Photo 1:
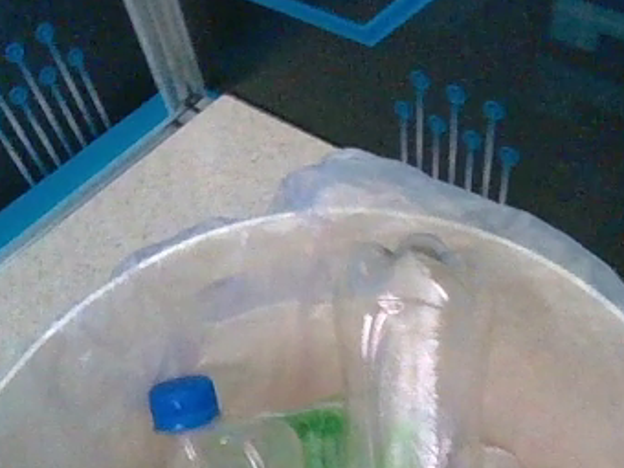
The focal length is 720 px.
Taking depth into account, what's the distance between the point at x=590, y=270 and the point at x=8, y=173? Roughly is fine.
676 millimetres.
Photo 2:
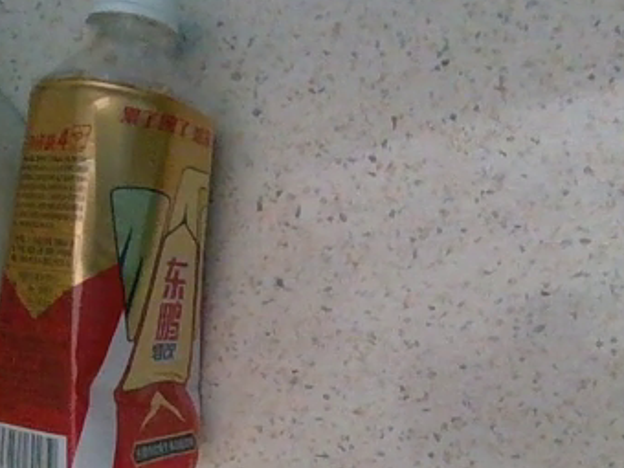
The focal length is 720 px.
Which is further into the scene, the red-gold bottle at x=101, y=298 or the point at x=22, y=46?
The point at x=22, y=46.
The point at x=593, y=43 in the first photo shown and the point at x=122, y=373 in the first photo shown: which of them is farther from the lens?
The point at x=593, y=43 in the first photo shown.
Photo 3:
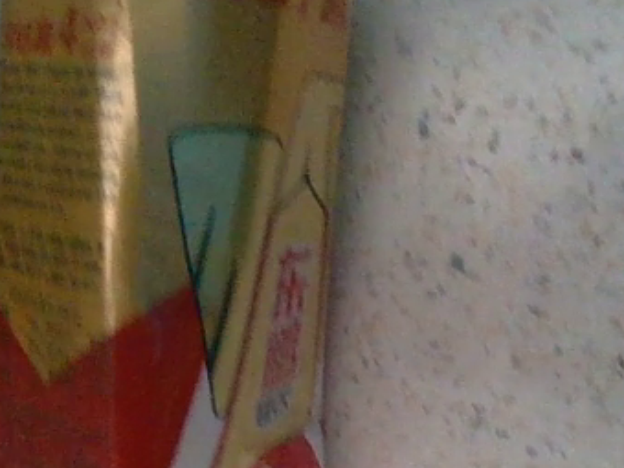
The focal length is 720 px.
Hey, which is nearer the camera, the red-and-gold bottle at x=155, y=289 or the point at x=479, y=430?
The red-and-gold bottle at x=155, y=289.
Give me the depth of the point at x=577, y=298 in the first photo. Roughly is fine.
258 millimetres.
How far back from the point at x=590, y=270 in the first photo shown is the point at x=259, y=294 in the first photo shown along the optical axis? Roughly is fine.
62 millimetres.
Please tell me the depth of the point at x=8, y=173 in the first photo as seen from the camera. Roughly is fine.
783 millimetres.
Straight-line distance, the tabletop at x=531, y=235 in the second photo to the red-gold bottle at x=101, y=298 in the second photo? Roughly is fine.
147 millimetres.
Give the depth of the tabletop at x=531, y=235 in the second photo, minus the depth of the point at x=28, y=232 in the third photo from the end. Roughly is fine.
-534 millimetres.
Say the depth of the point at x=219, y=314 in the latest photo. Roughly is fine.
124 millimetres.
